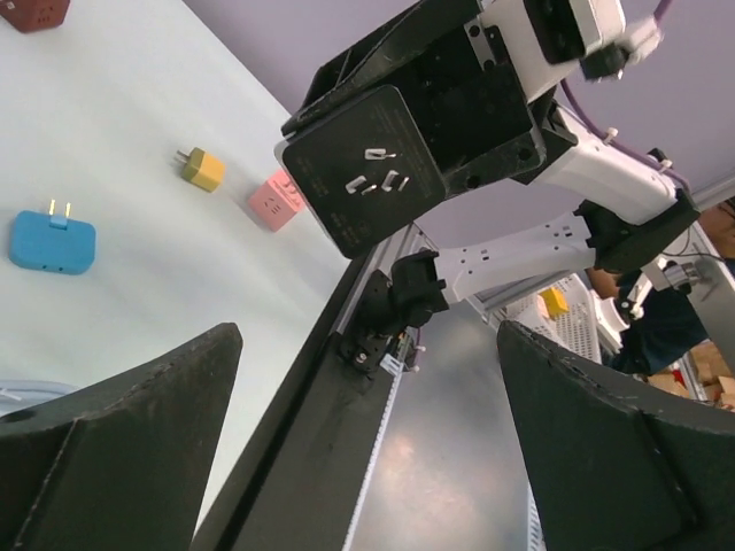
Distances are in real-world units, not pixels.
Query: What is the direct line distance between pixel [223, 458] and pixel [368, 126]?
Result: They're about 382 mm apart.
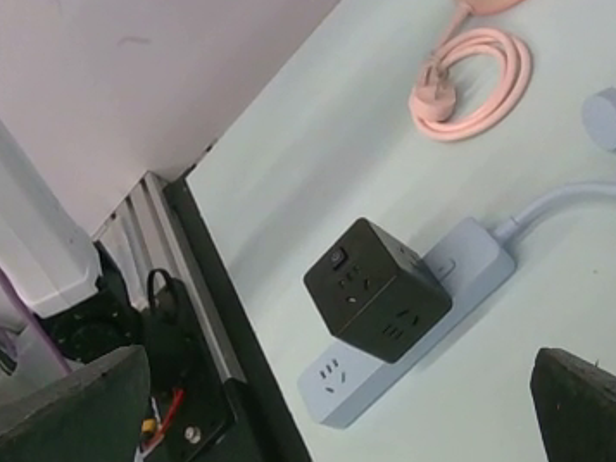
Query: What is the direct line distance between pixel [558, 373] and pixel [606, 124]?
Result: They're about 328 mm apart.
